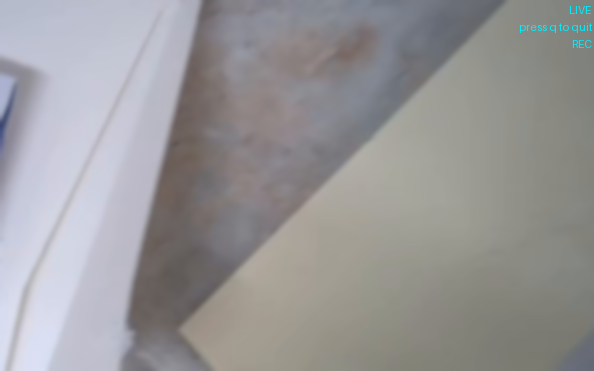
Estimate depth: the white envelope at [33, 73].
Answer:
Around 15.5 cm.
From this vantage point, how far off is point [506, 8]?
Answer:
Around 17.4 cm.
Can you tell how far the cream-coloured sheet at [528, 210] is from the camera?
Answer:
Around 16.4 cm.
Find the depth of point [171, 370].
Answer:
Around 14.7 cm.
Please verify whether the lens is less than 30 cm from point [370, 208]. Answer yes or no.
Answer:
Yes.
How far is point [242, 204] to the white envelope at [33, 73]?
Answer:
Around 9.1 cm.
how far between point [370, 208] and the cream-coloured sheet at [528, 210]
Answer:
Around 4.4 cm.
